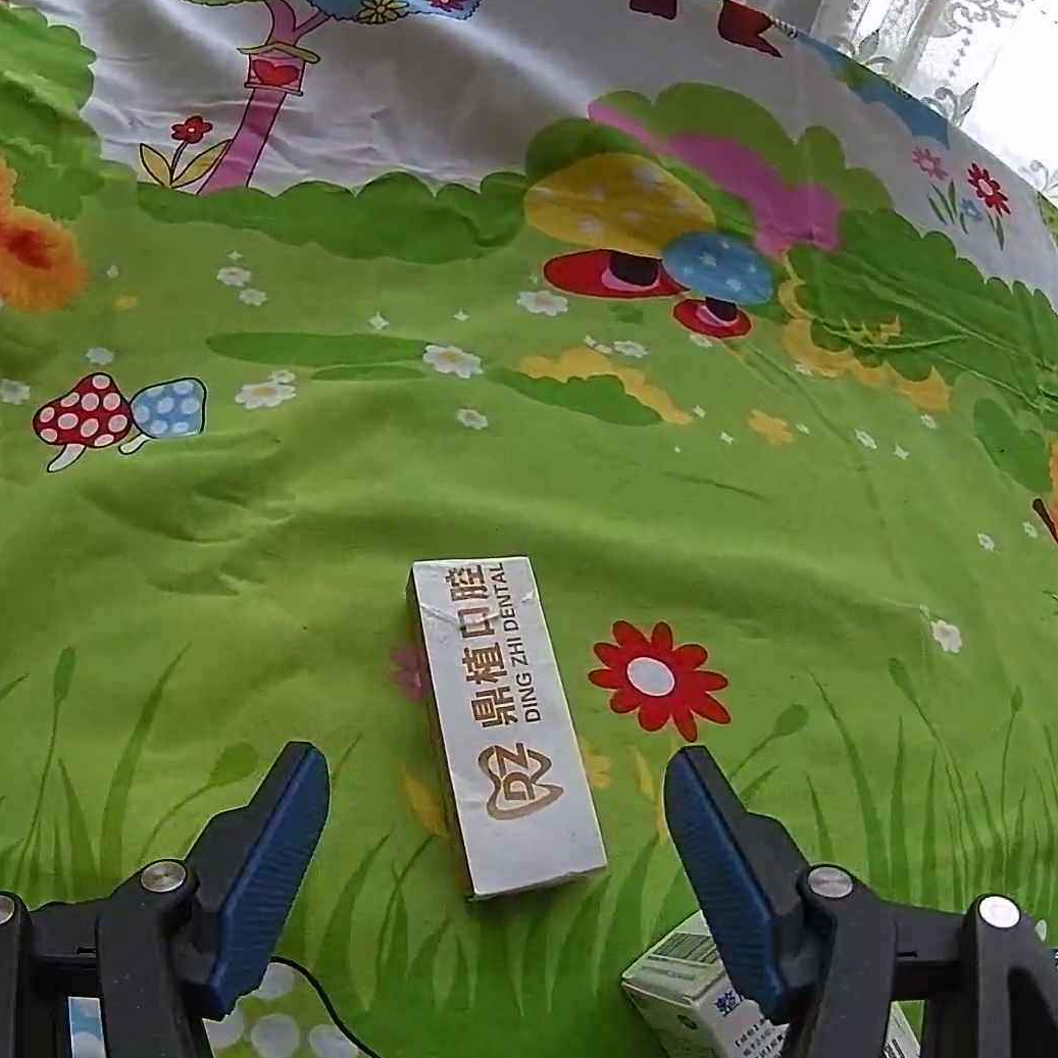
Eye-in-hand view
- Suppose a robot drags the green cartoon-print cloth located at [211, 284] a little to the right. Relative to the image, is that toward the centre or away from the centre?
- toward the centre
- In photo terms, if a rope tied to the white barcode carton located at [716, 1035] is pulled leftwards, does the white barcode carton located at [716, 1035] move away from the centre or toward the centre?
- toward the centre
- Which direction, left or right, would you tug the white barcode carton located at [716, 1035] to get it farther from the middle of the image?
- right
